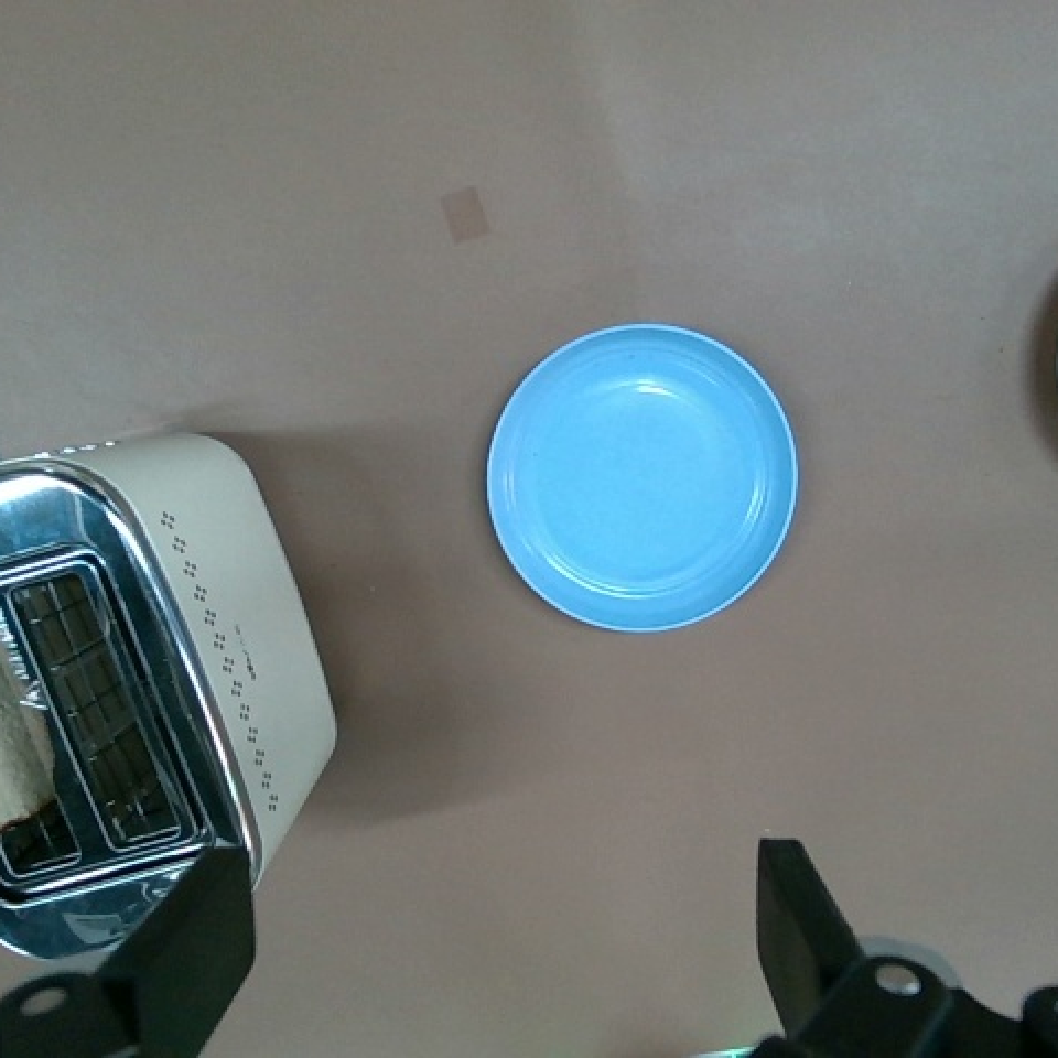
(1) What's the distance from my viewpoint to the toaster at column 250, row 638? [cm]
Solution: around 47.0 cm
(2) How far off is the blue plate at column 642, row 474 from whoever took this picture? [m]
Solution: around 0.561 m
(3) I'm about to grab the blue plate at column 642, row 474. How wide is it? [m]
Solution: around 0.201 m
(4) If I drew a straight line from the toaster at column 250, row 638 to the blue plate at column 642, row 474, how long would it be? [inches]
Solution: around 10.3 in
